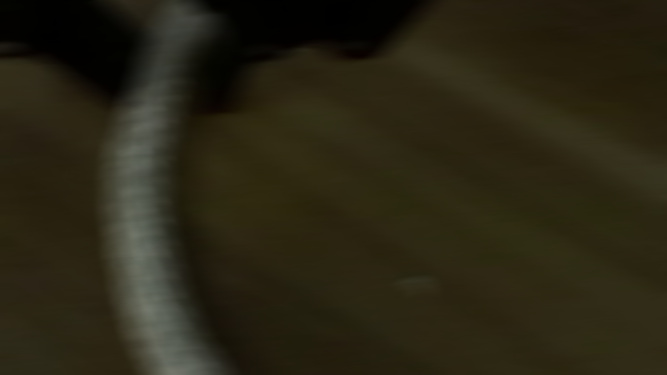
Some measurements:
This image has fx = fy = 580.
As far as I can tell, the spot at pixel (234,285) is 15 cm from the camera.
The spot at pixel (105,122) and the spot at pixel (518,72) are 13 cm apart.
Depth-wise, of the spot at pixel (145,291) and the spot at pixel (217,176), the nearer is the spot at pixel (145,291).
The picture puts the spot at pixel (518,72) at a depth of 19 cm.
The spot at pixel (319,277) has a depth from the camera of 15 cm.
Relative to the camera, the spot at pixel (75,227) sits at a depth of 15 cm.
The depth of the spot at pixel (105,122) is 16 cm.
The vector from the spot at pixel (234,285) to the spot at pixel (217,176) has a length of 3 cm.
